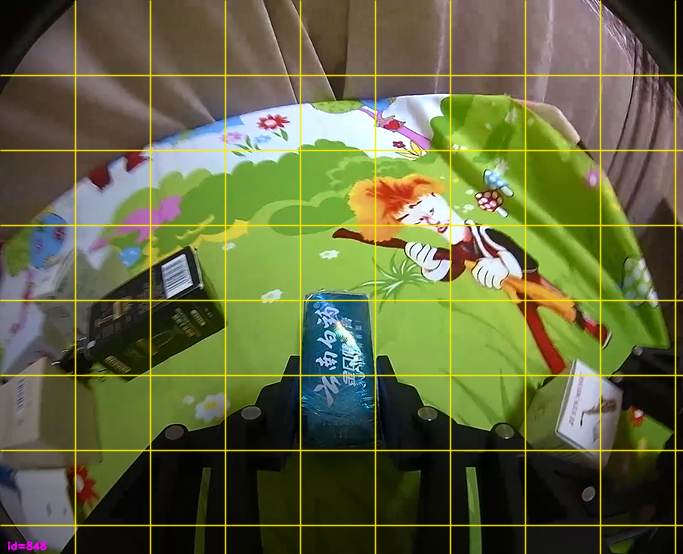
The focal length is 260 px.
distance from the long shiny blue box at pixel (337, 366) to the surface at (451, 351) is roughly 7.0 cm
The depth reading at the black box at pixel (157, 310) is 10.8 cm.
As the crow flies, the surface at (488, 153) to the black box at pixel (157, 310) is 32.6 cm.
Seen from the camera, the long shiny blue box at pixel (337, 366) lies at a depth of 10.0 cm.
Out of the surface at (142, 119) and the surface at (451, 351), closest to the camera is the surface at (451, 351).
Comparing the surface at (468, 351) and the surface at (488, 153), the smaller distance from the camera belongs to the surface at (468, 351).
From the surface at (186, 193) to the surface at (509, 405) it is 34.3 cm.
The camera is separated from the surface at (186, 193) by 24.8 cm.
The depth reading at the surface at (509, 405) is 10.8 cm.
